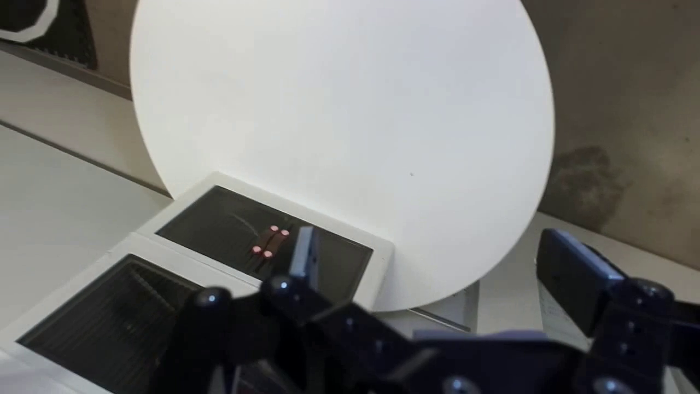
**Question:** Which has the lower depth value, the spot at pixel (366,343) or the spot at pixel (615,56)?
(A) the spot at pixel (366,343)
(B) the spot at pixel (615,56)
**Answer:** A

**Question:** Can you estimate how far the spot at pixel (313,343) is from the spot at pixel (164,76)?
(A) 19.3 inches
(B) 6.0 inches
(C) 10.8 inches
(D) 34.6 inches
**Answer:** D

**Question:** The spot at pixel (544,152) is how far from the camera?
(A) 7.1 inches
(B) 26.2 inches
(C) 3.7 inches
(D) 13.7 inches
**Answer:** B

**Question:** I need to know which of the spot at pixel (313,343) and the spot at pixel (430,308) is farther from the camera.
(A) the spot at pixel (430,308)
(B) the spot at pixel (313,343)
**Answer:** A

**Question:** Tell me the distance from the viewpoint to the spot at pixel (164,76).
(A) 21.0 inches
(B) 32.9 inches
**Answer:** B

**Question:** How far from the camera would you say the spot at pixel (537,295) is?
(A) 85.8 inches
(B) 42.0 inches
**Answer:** B

